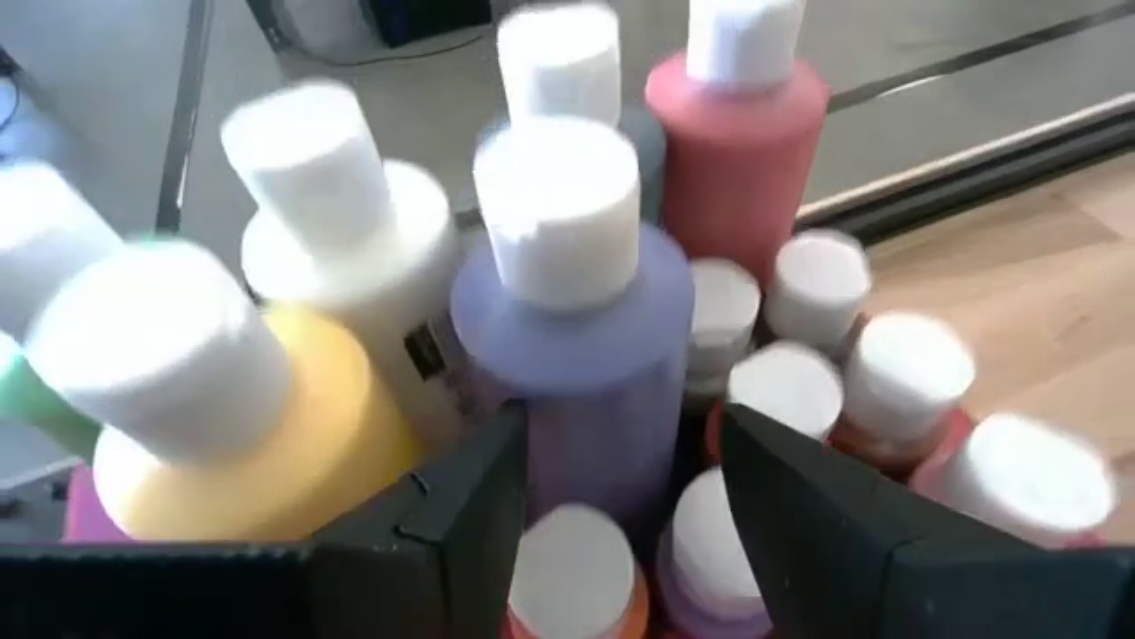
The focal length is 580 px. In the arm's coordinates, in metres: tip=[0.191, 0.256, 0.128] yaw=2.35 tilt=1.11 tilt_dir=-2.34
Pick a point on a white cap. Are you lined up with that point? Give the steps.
White cap: pixel (155, 348)
Spot straight below the gripper: (625, 425)
Offset right in the image ≈ -0.066 m
Offset up in the image ≈ -0.010 m (measured in the arm's xy plane; from this camera angle, the point appears above the landing spot)
Image right, in the arm's axes = (cos(yaw), sin(yaw)) = (cos(2.35), sin(2.35)) = (-0.703, 0.711)
Image up, in the arm's axes = (-sin(yaw), cos(yaw)) = (-0.711, -0.703)
Move = offset right · image right + offset up · image up = -0.066 · (-0.703, 0.711) + (-0.010) · (-0.711, -0.703) = (0.054, -0.040) m
Target = tip + move = (0.191, 0.256) + (0.054, -0.040) = (0.245, 0.216) m
Distance to move = √(0.054² + (-0.040)²) = 0.067 m
Lined up (within 0.02 m)? 0.067 ≥ 0.02, so no
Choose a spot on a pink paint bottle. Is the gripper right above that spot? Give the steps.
Pink paint bottle: pixel (735, 96)
Spot straight below the gripper: (625, 425)
Offset right in the image ≈ 0.033 m
Offset up in the image ≈ 0.081 m
Image right, in the arm's axes = (cos(yaw), sin(yaw)) = (cos(2.35), sin(2.35)) = (-0.703, 0.711)
Image up, in the arm's axes = (-sin(yaw), cos(yaw)) = (-0.711, -0.703)
Move = offset right · image right + offset up · image up = 0.033 · (-0.703, 0.711) + 0.081 · (-0.711, -0.703) = (-0.081, -0.033) m
Target = tip + move = (0.191, 0.256) + (-0.081, -0.033) = (0.110, 0.223) m
Distance to move = √((-0.081)² + (-0.033)²) = 0.087 m
Lined up (within 0.02 m)? 0.087 ≥ 0.02, so no
